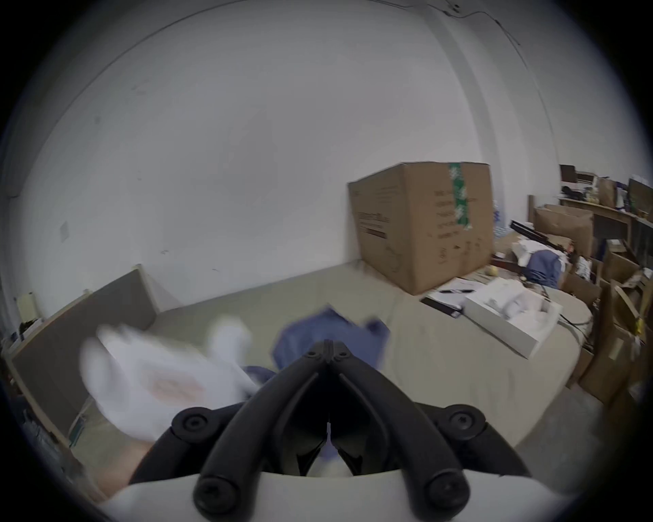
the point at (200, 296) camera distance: 1094 mm.
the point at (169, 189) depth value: 889 mm.
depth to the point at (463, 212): 649 mm.
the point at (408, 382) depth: 355 mm.
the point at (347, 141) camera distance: 1056 mm.
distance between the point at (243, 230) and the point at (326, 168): 622 mm.
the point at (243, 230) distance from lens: 1070 mm.
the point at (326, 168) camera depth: 1081 mm.
